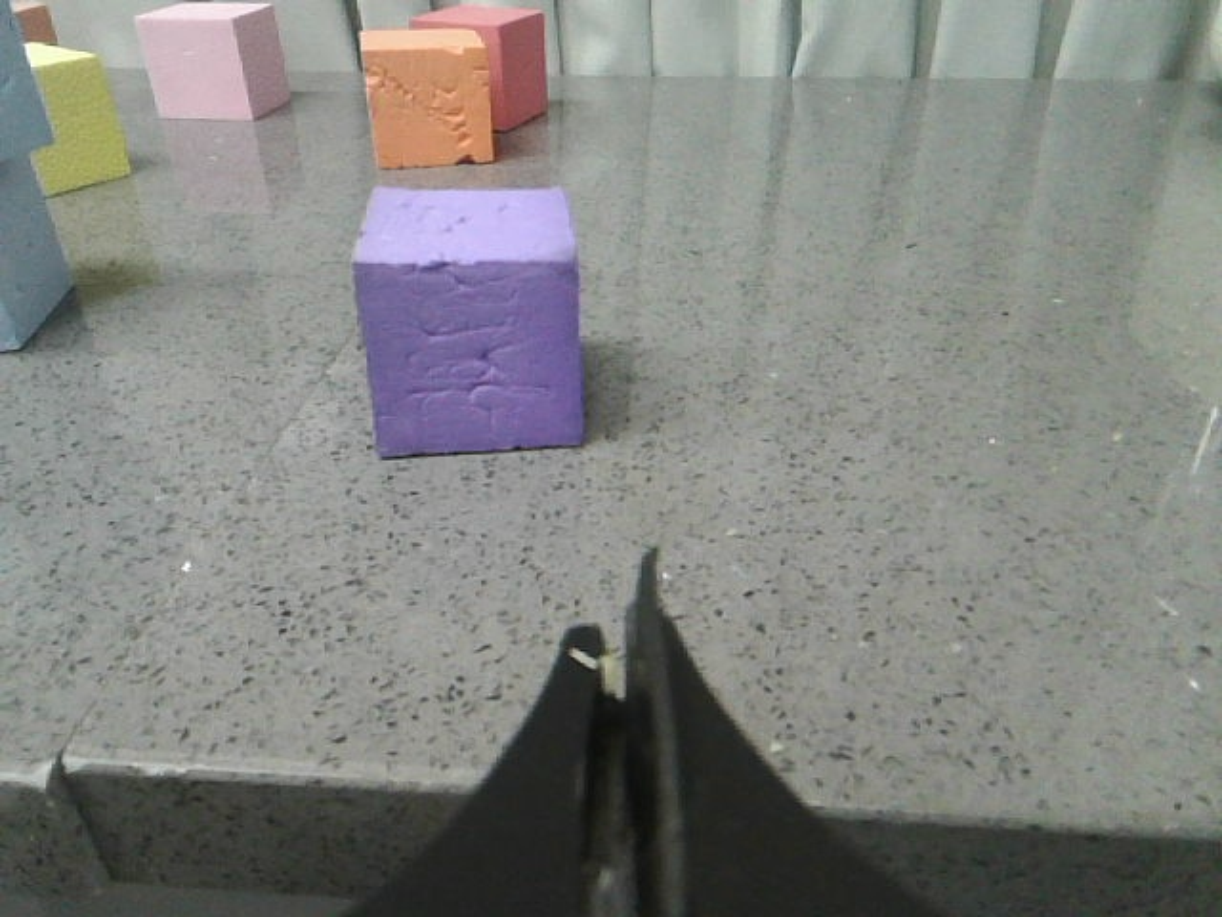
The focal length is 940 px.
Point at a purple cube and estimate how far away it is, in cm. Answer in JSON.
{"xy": [464, 276], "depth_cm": 24.4}
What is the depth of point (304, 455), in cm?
27.2
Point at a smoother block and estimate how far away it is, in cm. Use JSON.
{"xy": [214, 56], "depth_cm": 57.6}
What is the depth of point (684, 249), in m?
0.41
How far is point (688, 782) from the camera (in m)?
0.08
